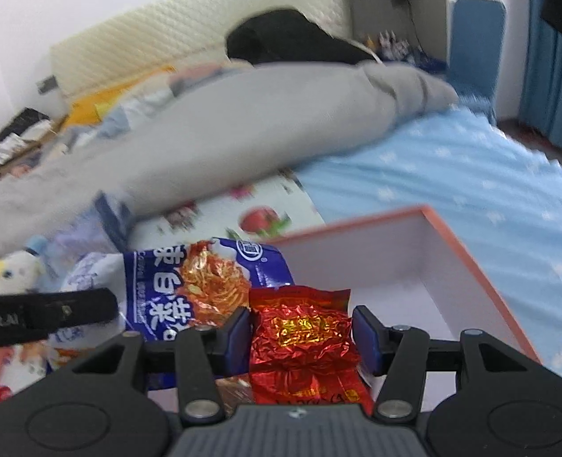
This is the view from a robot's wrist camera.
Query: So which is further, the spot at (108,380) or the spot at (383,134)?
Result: the spot at (383,134)
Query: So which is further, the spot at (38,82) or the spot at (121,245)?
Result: the spot at (38,82)
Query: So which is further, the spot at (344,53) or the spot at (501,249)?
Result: the spot at (344,53)
